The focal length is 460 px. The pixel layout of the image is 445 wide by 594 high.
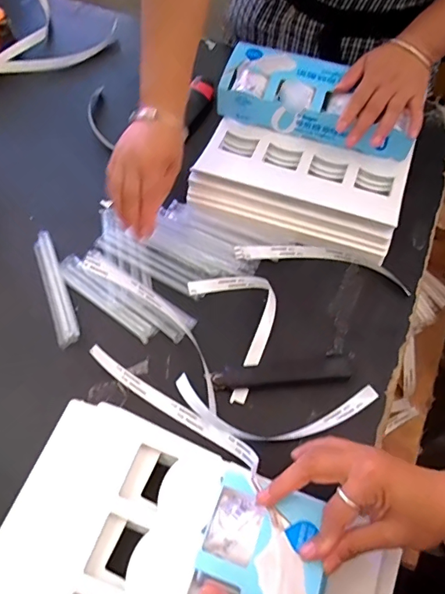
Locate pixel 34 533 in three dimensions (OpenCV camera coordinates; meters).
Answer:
(-0.162, 0.204, 0.400)

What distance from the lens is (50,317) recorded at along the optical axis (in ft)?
1.81

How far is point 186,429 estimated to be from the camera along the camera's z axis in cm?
49.2

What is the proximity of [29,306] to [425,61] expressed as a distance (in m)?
0.59

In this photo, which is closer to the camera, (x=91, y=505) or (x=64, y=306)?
(x=91, y=505)

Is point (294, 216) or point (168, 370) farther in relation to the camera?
point (294, 216)

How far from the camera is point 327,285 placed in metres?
0.59

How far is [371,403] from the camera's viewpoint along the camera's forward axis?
19.23 inches

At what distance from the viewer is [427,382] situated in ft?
2.13

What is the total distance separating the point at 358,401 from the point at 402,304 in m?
0.15

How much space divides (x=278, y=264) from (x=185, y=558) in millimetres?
336

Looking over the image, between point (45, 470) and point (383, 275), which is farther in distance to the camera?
point (383, 275)

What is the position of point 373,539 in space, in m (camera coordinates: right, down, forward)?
(0.113, 0.181, 0.346)

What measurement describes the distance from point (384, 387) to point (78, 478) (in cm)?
32.8

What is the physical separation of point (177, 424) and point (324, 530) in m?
0.20

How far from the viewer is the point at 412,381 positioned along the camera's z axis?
0.66m

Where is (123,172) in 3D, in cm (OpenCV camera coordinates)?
(-11.0, -13.9, 51.8)

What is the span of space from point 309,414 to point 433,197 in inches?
15.33

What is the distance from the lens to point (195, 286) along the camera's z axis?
0.56 metres

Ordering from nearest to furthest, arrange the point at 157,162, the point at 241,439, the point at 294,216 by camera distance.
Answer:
1. the point at 241,439
2. the point at 157,162
3. the point at 294,216

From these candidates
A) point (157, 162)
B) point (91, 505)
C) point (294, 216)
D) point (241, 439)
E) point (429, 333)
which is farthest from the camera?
point (429, 333)

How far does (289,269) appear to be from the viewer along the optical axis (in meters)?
0.58

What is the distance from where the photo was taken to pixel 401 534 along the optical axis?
0.34 m
